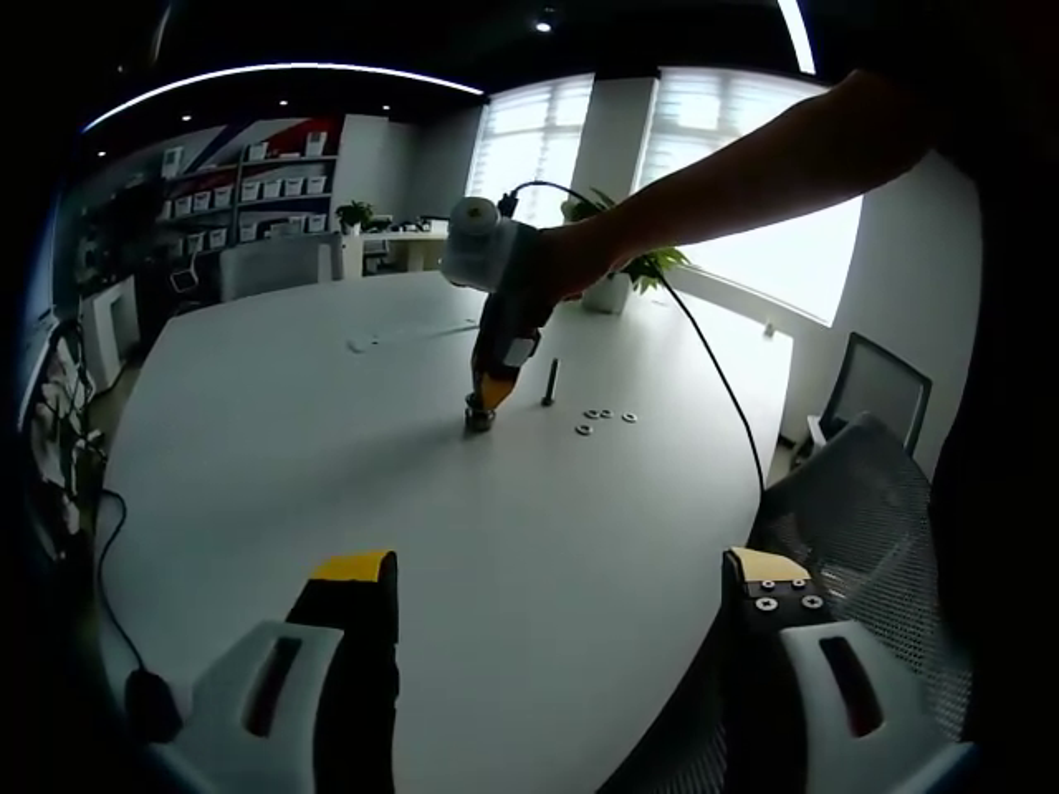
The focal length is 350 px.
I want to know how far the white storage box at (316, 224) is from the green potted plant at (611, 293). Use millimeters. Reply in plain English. Roughly 4633 mm.
